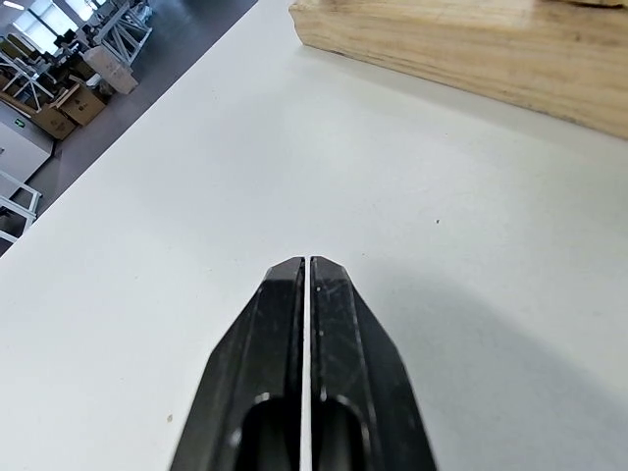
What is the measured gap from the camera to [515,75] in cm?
10.6

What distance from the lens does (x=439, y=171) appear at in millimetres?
117

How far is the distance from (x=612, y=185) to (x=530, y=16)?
5.9 cm

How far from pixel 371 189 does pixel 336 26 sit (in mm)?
121

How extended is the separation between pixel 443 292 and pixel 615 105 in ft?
0.239

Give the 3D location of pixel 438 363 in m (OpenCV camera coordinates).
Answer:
(0.035, 0.032, 0.084)

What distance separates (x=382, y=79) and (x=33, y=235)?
371 millimetres

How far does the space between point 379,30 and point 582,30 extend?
9.7 centimetres

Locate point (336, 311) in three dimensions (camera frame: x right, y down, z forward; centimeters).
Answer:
(0.5, 1.4, 6.6)

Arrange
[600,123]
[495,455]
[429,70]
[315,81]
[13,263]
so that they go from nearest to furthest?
[495,455]
[600,123]
[429,70]
[315,81]
[13,263]

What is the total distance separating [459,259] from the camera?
0.097 meters

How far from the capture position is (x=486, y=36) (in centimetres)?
10.5

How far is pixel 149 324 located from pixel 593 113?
0.198m

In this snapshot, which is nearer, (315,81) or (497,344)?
(497,344)

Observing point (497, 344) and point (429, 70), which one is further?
point (429, 70)

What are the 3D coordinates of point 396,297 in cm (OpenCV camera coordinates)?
(2.8, 1.6, 10.0)

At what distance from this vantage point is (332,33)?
188 millimetres

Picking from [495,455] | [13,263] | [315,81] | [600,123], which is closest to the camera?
[495,455]

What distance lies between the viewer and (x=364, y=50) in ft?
0.561

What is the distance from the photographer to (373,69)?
6.77 inches

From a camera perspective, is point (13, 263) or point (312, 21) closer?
point (312, 21)

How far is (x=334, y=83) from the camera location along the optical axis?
0.600 feet

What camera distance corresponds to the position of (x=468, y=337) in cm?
8.5
